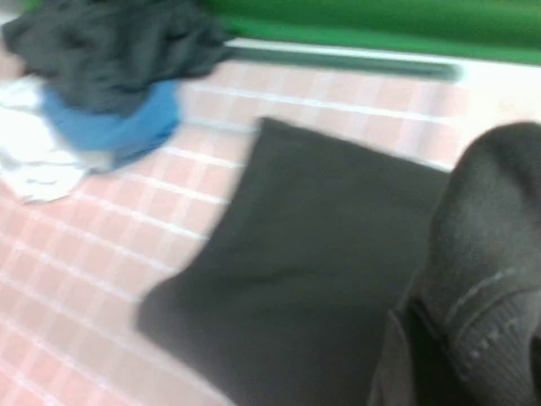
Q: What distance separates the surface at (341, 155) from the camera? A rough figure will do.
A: 43 cm
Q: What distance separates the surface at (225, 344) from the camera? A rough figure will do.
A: 41 cm
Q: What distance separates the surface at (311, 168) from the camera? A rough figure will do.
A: 44 cm
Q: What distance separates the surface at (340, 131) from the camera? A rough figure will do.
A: 45 cm
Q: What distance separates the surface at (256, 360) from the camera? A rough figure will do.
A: 40 cm
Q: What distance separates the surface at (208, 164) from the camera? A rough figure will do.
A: 50 cm
